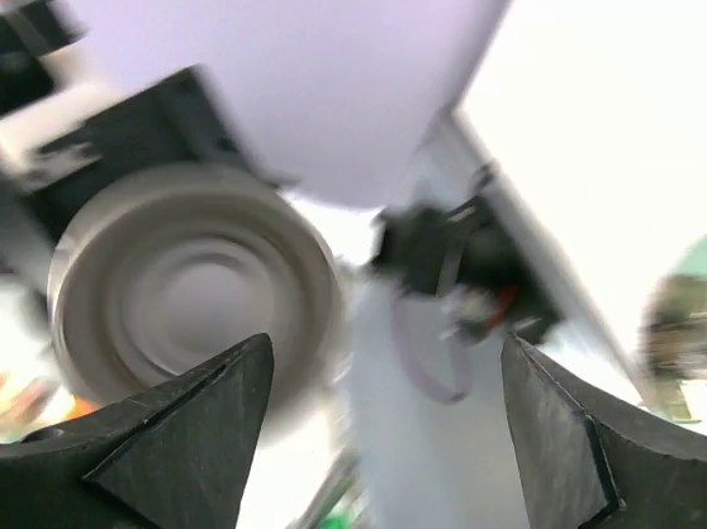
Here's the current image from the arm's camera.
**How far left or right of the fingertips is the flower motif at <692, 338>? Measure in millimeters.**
Maybe 199 mm to the right.

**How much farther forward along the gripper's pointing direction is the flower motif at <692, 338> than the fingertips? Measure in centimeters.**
10.6 cm or so.

